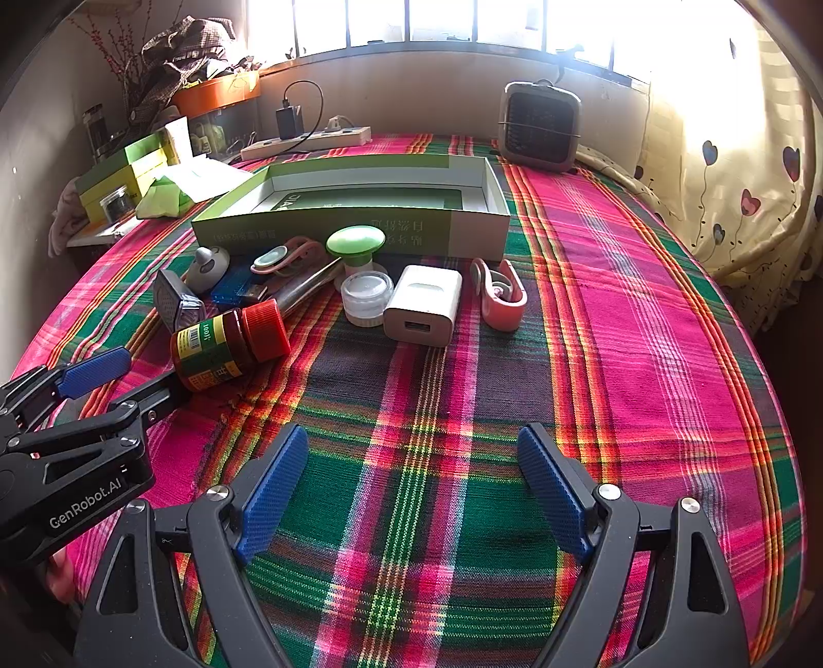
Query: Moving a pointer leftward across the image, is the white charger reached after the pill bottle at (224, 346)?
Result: no
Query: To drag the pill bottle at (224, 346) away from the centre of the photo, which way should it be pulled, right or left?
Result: left
